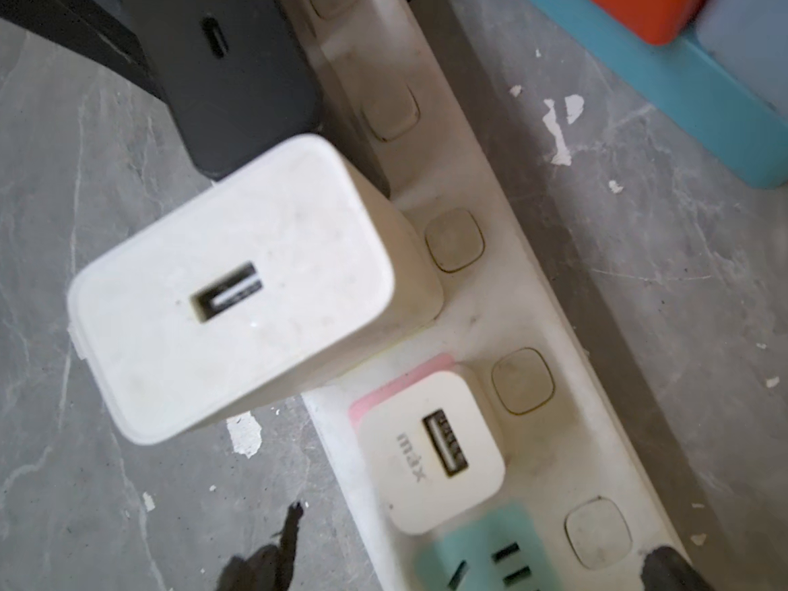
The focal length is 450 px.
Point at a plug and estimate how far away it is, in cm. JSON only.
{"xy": [428, 434], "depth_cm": 9.3}
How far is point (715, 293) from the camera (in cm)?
15.0
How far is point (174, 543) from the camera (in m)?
0.164
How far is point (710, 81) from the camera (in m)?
0.129
